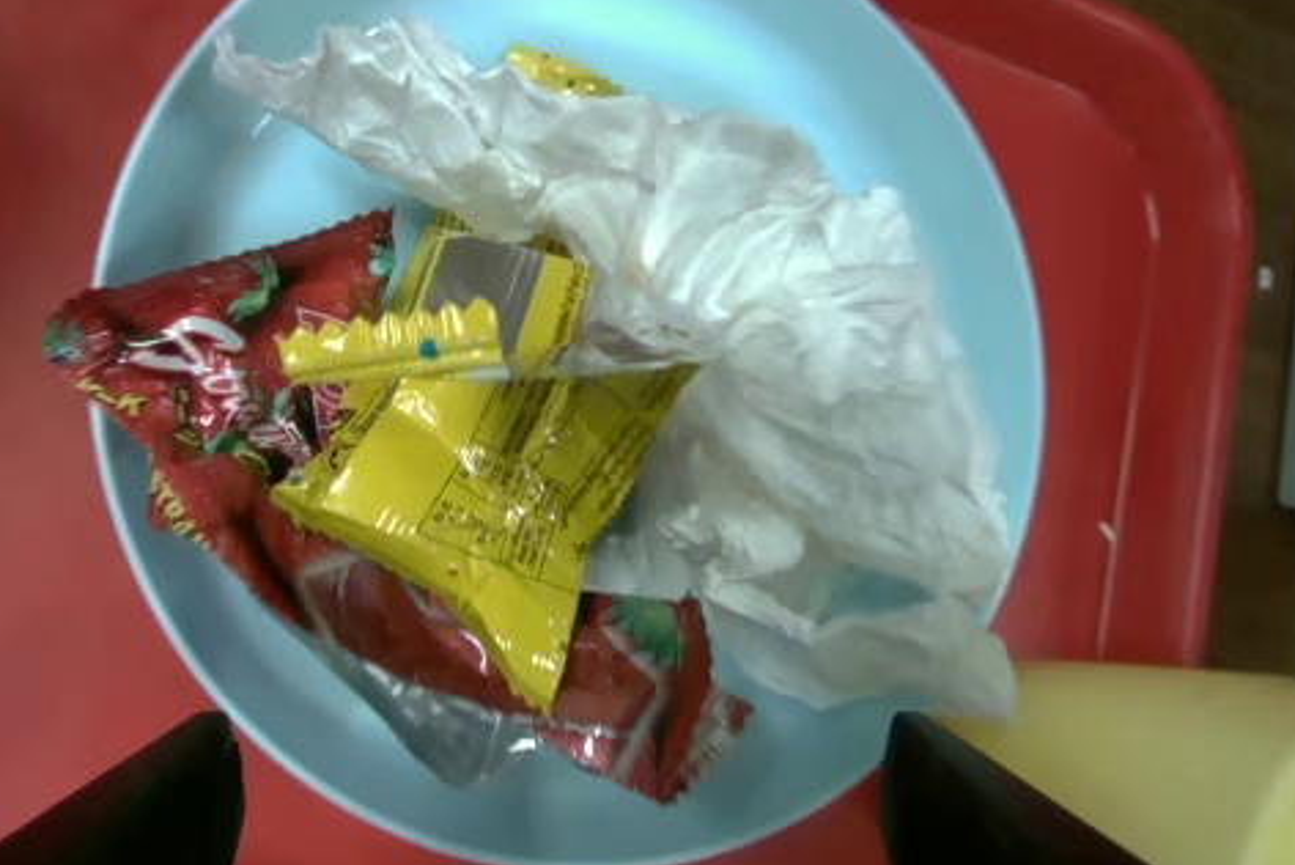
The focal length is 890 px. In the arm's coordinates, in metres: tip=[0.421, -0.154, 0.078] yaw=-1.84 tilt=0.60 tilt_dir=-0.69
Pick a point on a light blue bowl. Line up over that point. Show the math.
Light blue bowl: at (736, 28)
Where the gripper would land: (490, 693)
Offset right in the image ≈ 0.055 m
Offset up in the image ≈ 0.128 m
Image right, in the arm's axes = (cos(yaw), sin(yaw)) = (cos(-1.84), sin(-1.84)) = (-0.266, -0.964)
Image up, in the arm's axes = (-sin(yaw), cos(yaw)) = (0.964, -0.266)
Move = offset right * image right + offset up * image up = 0.055 * (-0.266, -0.964) + 0.128 * (0.964, -0.266) = (0.109, -0.087) m
New position = tip + move = (0.421, -0.154) + (0.109, -0.087) = (0.530, -0.241) m
Length of the move = sqrt(0.109^2 + (-0.087)^2) = 0.139 m
Lined up already (within 0.02 m)? 0.139 >= 0.02, so no
